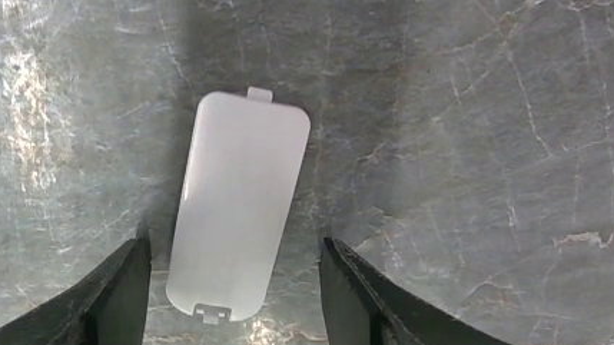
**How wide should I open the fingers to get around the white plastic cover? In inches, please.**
1 inch

